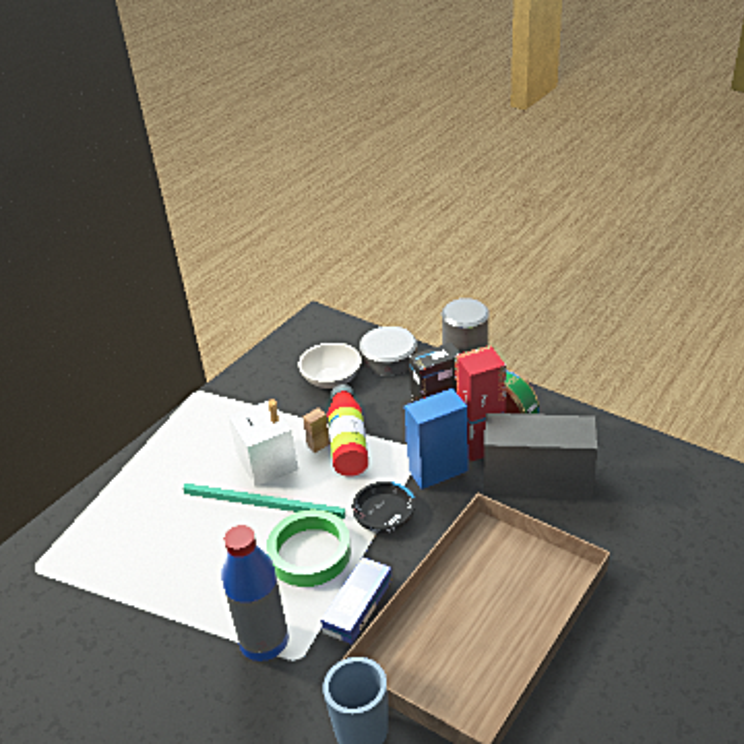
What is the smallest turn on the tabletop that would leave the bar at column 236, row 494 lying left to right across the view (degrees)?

16°

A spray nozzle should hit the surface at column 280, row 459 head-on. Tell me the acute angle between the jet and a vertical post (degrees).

90°

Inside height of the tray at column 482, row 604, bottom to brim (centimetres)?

3 centimeters

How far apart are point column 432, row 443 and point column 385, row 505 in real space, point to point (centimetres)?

10 centimeters

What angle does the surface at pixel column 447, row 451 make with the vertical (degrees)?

0°

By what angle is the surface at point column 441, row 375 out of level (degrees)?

89°

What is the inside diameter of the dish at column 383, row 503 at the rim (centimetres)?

7 centimeters

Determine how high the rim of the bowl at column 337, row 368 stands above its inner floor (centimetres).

3 centimeters

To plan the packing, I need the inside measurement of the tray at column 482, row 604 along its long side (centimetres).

27 centimeters

